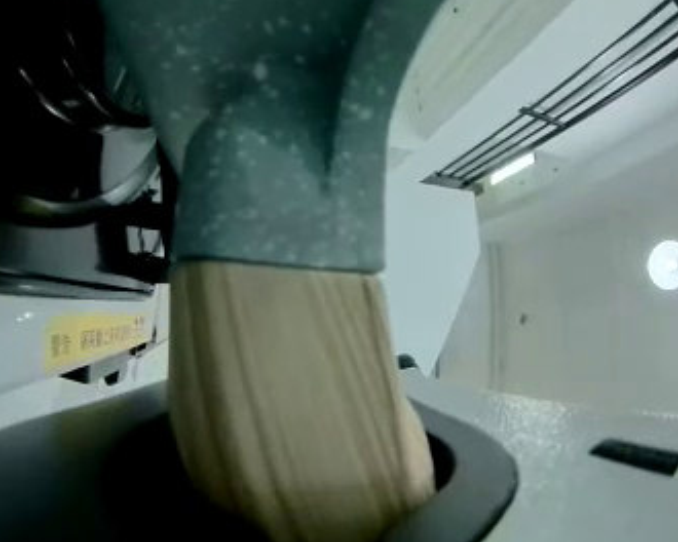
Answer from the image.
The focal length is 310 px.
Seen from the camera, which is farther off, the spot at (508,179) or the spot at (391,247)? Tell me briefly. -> Farther: the spot at (508,179)
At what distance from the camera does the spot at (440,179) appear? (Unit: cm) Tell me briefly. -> 364 cm, roughly.
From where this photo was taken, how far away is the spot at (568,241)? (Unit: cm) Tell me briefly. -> Depth: 356 cm.
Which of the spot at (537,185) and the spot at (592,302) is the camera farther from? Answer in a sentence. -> The spot at (537,185), it's more distant.
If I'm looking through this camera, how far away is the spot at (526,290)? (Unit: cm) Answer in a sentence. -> The depth is 420 cm.
